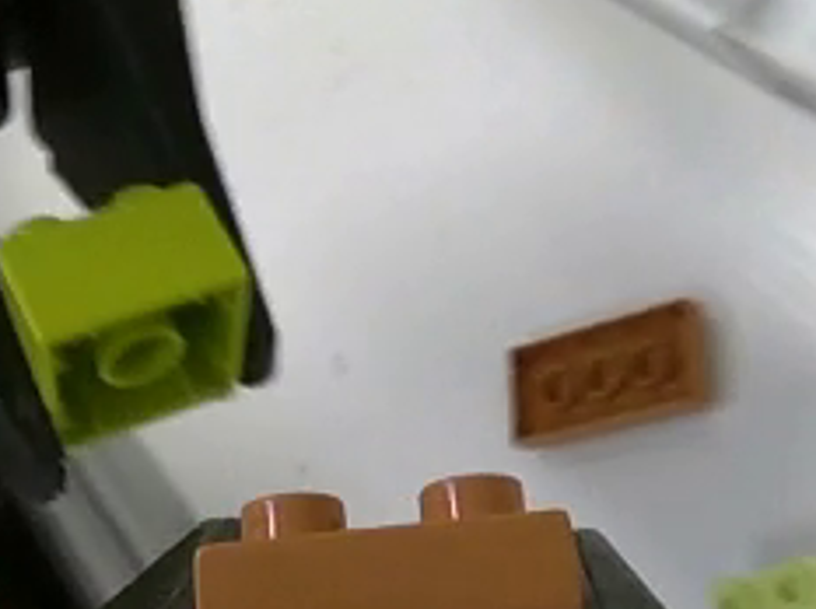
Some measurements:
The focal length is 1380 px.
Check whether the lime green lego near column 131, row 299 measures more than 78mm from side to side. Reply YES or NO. NO
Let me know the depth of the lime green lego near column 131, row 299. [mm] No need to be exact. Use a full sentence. From where the picture was taken, the lime green lego near column 131, row 299 is about 198mm away.
